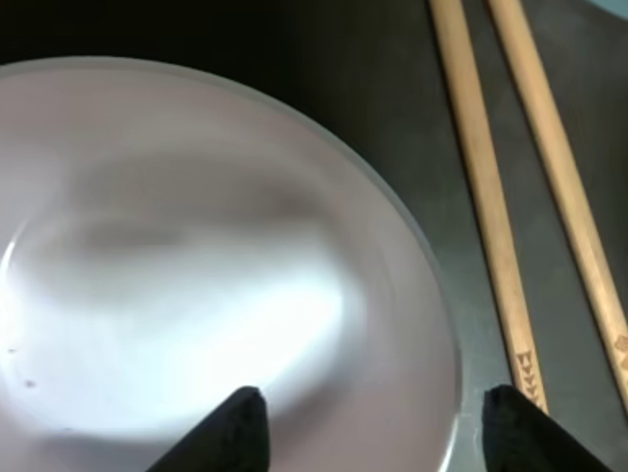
Depth reading at point (209,275)? Round it. Tell me briefly.

Point (209,275) is at a depth of 14cm.

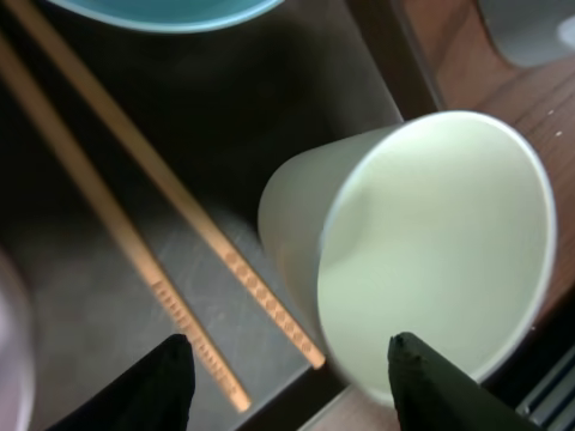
Depth reading at point (514,48)? Round it. Tell me briefly.

Point (514,48) is at a depth of 19cm.

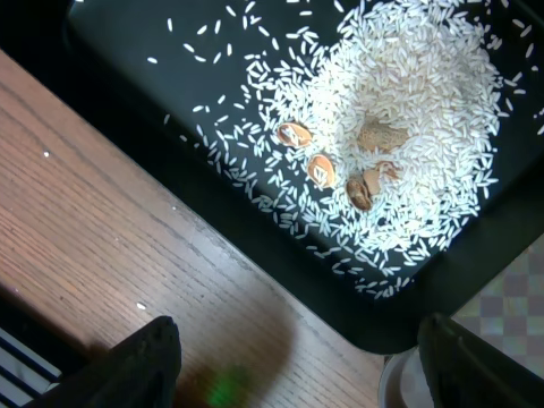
Depth reading at point (180,130)? Round it. Tell me briefly.

Point (180,130) is at a depth of 22cm.

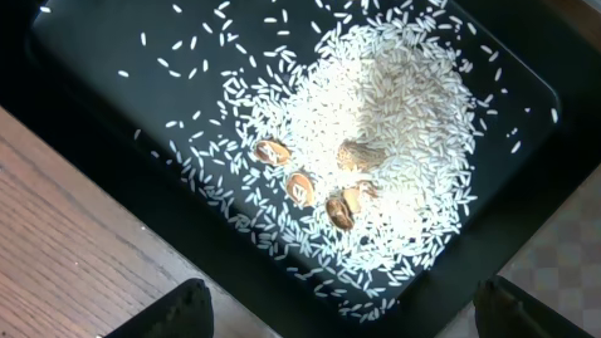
Depth reading at point (23,268)? Round it. Tell me briefly.

Point (23,268) is at a depth of 25cm.

